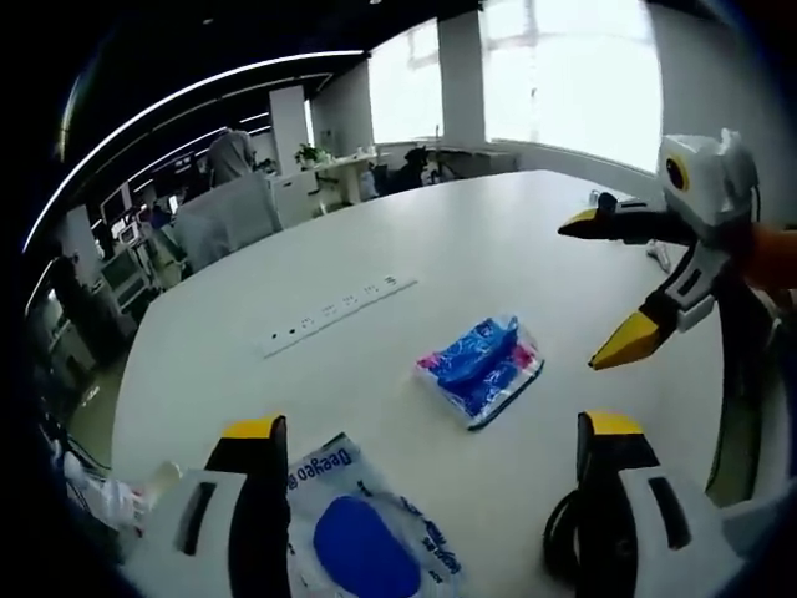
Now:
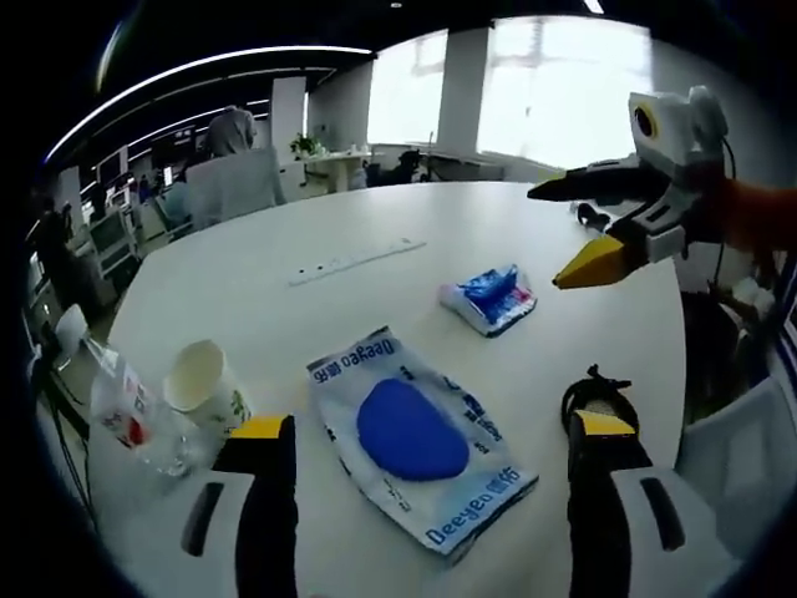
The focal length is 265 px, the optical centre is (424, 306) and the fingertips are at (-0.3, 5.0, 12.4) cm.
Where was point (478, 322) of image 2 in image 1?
[457, 415]
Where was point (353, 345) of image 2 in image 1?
[307, 455]
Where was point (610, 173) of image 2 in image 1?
[638, 216]
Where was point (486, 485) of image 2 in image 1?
out of view
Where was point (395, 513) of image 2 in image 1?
out of view
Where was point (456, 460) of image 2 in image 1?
[405, 587]
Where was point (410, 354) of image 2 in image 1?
[369, 466]
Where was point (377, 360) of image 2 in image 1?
[334, 473]
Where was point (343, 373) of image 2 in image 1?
[299, 486]
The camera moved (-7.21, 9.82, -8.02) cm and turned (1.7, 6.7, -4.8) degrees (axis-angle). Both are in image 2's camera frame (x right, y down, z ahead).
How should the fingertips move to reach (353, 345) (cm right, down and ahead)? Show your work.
In image 1: (307, 455)
Lens distortion: too large to triangulate
Depth by eye ≈ 27.2 cm
Right of the camera ≈ -7.6 cm
Down from the camera ≈ 4.2 cm
Offset = (right, down, depth) - fingertips = (-7.6, 4.2, 27.2) - (-0.3, 5.0, 12.4) = (-7.3, -0.8, 14.8) cm
Would closing now pinch that exact spot? no
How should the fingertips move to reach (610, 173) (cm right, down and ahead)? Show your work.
In image 1: (638, 216)
Lens distortion: too large to triangulate
Depth by eye ≈ 16.9 cm
Right of the camera ≈ 16.6 cm
Down from the camera ≈ -11.8 cm
Offset = (right, down, depth) - fingertips = (16.6, -11.8, 16.9) - (-0.3, 5.0, 12.4) = (16.9, -16.8, 4.5) cm
Would closing now pinch that exact spot? no
